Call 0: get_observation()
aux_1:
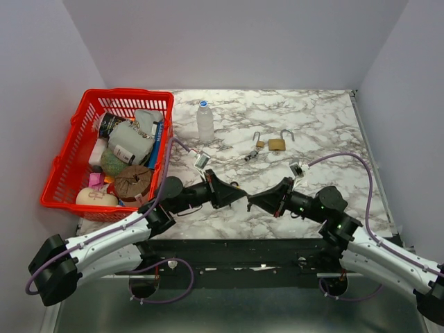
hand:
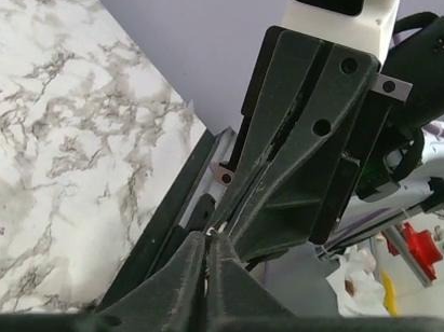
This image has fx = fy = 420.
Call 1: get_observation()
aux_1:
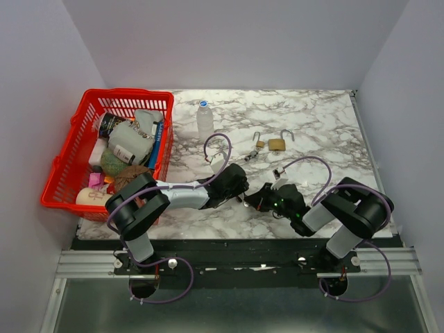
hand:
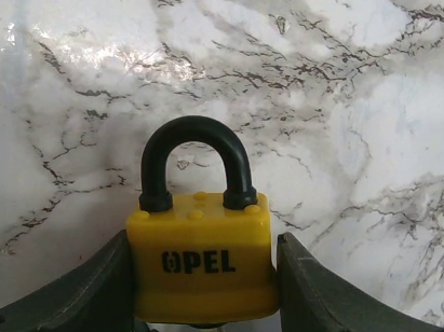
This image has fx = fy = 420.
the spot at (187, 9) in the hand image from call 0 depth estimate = 68.3 cm
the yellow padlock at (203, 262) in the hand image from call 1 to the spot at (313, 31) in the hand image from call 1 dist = 11.4 cm
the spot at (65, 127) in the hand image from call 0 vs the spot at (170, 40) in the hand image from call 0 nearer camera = the spot at (65, 127) in the hand image from call 0
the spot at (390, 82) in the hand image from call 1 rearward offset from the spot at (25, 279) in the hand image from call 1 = 8.6 cm
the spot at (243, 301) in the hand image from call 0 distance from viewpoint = 8.6 cm
